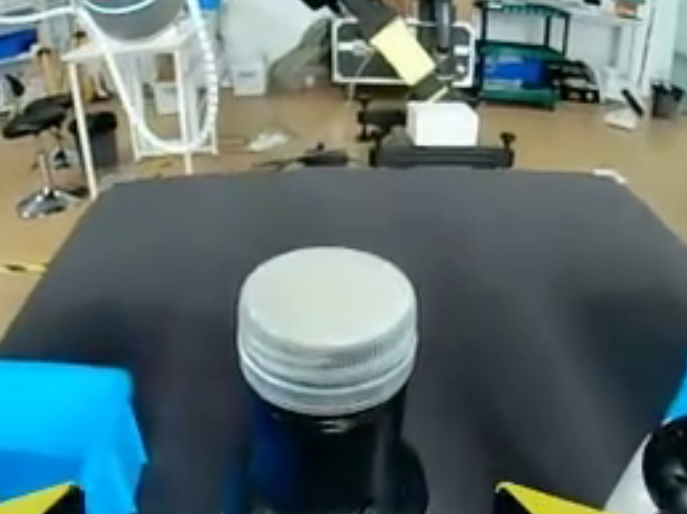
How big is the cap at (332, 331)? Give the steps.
Physical size ≈ 3.6 cm
Edges: (240, 331), (415, 331)
Size in pixels = 415 - 240 = 175 px
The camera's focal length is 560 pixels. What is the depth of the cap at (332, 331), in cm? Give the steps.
Depth = focal length * physical size / size in pixels = 560 * 3.6 / 175 = 11.5 cm
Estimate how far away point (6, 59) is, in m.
3.464
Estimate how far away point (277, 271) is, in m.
0.127
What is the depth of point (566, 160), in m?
2.837
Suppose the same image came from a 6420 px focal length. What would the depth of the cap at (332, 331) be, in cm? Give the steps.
Depth = focal length * physical size / size in pixels = 6420 * 3.6 / 175 = 132.1 cm
